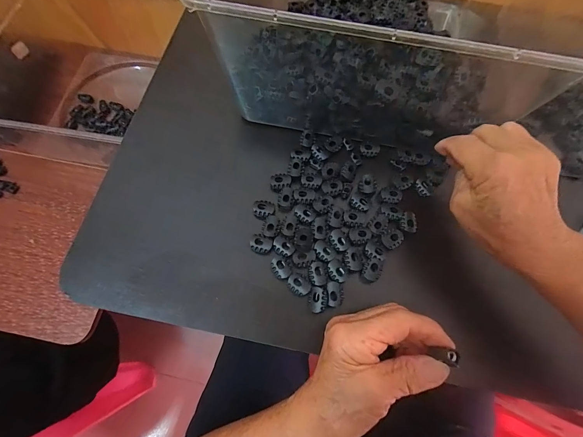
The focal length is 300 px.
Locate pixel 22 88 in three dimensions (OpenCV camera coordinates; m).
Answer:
(-0.500, -0.242, 0.537)

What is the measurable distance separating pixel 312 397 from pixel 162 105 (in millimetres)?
333

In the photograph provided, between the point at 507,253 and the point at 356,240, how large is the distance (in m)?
0.115

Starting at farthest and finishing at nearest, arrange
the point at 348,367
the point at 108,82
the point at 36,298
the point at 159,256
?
the point at 108,82
the point at 36,298
the point at 159,256
the point at 348,367

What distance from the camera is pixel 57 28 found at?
571 mm

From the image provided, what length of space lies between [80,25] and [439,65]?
0.708 meters

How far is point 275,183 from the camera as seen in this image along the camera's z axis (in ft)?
0.987

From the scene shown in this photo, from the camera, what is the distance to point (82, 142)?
577mm

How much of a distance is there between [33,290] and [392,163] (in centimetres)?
56.7

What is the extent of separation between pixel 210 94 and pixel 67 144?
1.246 ft

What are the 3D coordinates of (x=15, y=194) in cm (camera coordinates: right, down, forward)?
(-48.9, -4.3, 51.6)

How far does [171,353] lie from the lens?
3.066 feet

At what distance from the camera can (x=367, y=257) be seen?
0.277 metres

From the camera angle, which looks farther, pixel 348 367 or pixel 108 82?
pixel 108 82

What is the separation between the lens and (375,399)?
0.190m

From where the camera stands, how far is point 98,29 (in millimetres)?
632

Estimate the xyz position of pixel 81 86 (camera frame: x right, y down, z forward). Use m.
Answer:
(-0.424, -0.268, 0.586)

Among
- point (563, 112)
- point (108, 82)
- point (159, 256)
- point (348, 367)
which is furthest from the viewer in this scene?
point (108, 82)

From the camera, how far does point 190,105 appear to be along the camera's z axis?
366 millimetres

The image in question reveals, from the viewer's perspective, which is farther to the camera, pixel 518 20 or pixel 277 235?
pixel 518 20

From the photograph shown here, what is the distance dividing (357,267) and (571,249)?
149mm

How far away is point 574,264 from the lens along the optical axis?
0.660 ft

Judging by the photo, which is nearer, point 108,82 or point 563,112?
point 563,112
